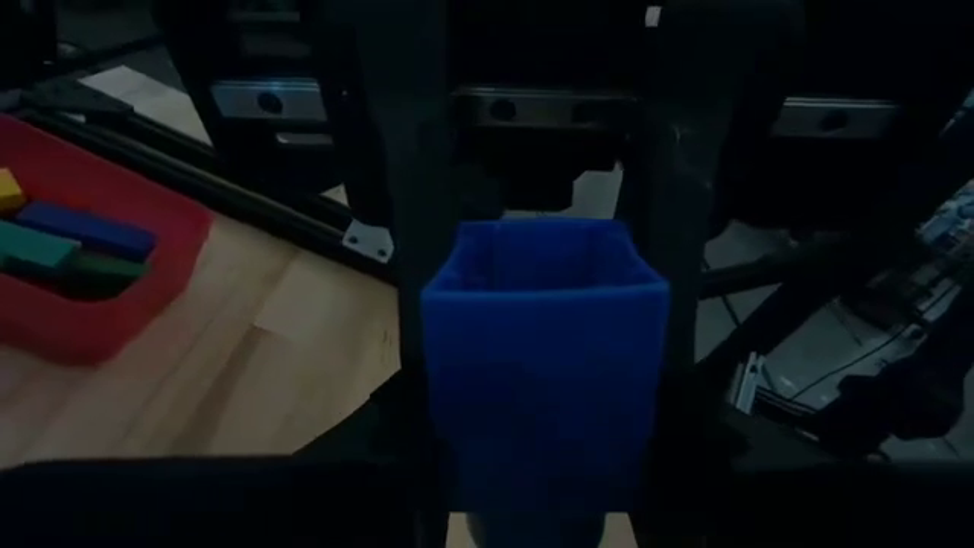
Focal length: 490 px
[request] From the fingertips, how far forward (along the gripper axis) is the red bin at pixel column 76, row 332? Tell me briefly.
[reply] Close to 16.8 centimetres.
[request] Exercise: find the lateral displacement from the fingertips to the red bin. Tell me briefly.
[reply] My estimate is 26.1 centimetres left.
[request] Gripper needs to go left or right to reach the blue block at pixel column 116, row 238? Tell me briefly.
[reply] I'm going with left.
[request] Ignoring left-right and up-down, how far ahead of the fingers along the approach axis is the blue block at pixel column 116, row 238? Tell me briefly.
[reply] That'd be 24.4 centimetres.
